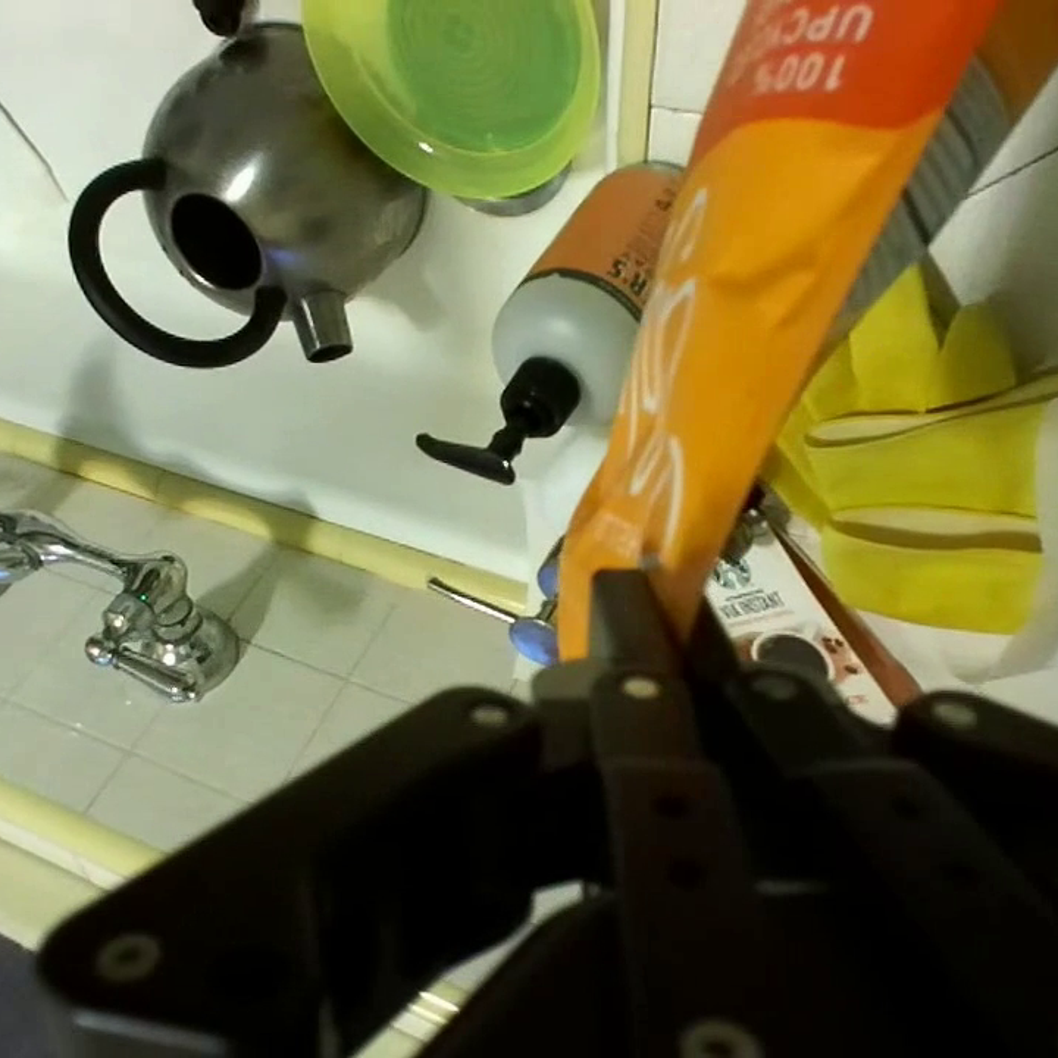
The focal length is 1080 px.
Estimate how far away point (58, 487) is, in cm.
91.1
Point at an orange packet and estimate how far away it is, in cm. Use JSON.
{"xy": [760, 222], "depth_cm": 14.5}
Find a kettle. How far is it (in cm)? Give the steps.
Pixel: (282, 210)
Edge pixels: (113, 329), (359, 141)
Size in the image = sqrt((359 - 113)^2 + (329 - 141)^2) = 310 px
Real size: about 19.9 cm
Distance from the camera = focal length * real size / size in the image = 1080 * 19.9 / 310 = 69.3 cm
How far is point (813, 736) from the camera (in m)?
0.118
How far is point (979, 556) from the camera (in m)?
0.506
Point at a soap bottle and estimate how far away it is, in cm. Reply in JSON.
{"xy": [563, 332], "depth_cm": 42.0}
